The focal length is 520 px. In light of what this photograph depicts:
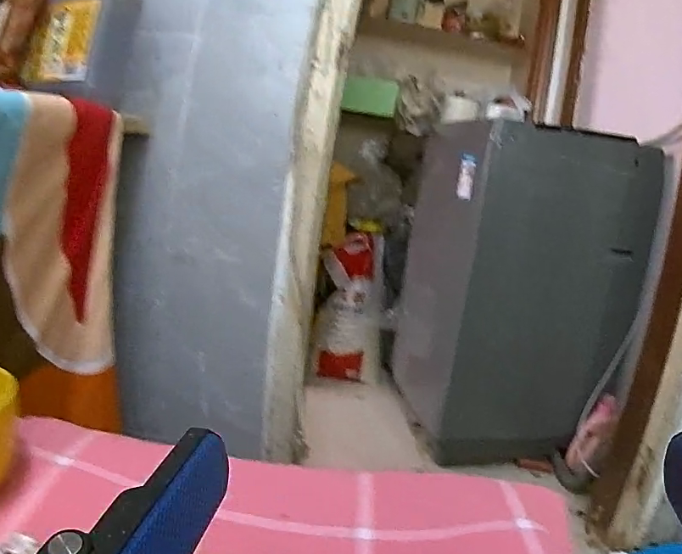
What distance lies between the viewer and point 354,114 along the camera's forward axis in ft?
5.794

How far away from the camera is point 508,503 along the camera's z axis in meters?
0.329

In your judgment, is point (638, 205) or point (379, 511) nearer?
point (379, 511)

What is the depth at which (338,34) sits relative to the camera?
661 millimetres

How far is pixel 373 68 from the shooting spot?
189.7 centimetres

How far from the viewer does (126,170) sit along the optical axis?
0.673 m

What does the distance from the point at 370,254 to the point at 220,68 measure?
3.484 ft

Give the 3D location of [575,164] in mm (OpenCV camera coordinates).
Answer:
(523, -261, 1074)

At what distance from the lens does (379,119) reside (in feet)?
5.844

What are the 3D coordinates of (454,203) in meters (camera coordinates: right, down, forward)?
(0.269, -0.178, 1.220)

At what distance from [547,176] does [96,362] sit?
3.153 ft

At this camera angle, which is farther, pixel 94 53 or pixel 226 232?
pixel 226 232

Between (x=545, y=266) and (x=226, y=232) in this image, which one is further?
(x=545, y=266)

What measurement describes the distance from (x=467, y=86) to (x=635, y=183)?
40.20 inches

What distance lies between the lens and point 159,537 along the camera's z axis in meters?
0.081

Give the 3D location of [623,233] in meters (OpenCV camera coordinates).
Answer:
(0.676, -0.108, 1.124)

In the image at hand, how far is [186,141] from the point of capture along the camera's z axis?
2.203ft

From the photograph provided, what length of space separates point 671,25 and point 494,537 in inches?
56.10

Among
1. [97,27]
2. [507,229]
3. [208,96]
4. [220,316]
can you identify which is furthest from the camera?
[507,229]

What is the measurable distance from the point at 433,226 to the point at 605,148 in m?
0.493

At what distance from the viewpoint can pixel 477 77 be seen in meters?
1.940

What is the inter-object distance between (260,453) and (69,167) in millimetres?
526

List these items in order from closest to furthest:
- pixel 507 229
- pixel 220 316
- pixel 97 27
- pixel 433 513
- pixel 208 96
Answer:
pixel 433 513 < pixel 97 27 < pixel 208 96 < pixel 220 316 < pixel 507 229
